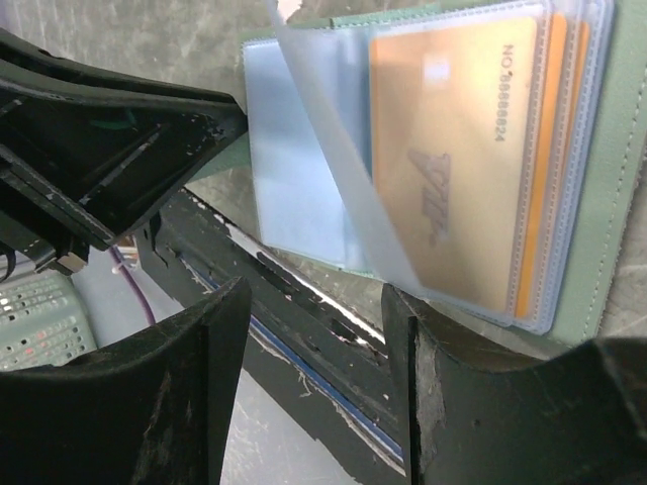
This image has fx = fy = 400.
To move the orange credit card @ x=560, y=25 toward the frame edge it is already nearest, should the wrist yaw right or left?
Left
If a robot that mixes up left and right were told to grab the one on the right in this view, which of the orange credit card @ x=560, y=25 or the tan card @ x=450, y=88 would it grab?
The tan card
